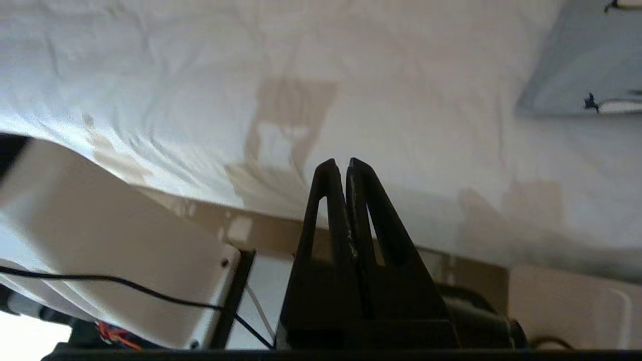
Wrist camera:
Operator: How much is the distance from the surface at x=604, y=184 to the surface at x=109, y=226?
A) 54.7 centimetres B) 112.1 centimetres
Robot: A
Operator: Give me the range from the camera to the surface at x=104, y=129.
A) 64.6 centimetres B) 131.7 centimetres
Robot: A
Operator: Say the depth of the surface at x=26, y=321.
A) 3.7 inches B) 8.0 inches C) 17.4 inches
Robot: C
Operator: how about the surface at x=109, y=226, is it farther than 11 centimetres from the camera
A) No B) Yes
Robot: B
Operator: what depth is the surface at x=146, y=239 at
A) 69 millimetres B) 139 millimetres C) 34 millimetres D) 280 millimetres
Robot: D
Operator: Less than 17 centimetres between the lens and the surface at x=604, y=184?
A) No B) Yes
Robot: A
